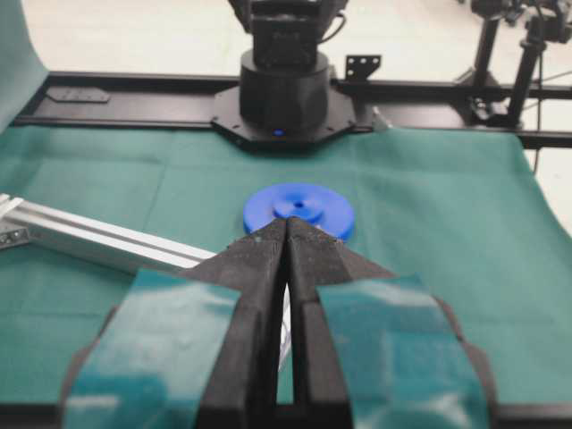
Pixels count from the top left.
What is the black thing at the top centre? A robot arm's base
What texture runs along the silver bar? Long, straight grooves
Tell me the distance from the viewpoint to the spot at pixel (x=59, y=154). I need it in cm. Around 63.5 centimetres.
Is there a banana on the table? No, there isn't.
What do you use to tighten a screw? A screwdriver
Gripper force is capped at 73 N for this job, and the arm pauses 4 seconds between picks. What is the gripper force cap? The gripper force is capped at 73 N.
